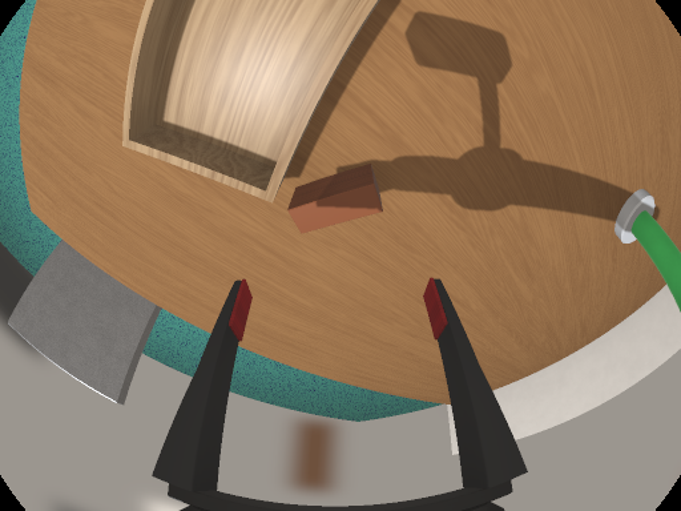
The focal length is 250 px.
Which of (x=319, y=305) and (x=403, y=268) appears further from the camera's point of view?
(x=319, y=305)

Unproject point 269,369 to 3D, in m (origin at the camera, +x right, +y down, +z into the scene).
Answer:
(-0.803, 1.283, 2.570)

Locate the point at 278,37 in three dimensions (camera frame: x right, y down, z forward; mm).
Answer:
(-42, -149, 123)

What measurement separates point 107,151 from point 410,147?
12.22 inches

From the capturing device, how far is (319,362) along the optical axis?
48.6 centimetres

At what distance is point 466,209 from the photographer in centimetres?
22.0

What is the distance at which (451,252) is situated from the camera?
260 mm

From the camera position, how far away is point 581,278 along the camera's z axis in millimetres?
287

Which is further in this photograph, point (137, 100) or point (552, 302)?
point (552, 302)

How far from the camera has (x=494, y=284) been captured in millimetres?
297

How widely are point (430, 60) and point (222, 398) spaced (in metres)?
0.229

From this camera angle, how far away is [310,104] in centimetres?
12.8

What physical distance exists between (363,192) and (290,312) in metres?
0.236

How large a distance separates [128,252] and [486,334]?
616 mm

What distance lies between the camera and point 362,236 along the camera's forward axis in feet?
0.820

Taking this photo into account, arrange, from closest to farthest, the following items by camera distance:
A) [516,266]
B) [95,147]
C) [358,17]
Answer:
[358,17], [95,147], [516,266]

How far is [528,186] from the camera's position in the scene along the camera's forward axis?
19.4 cm
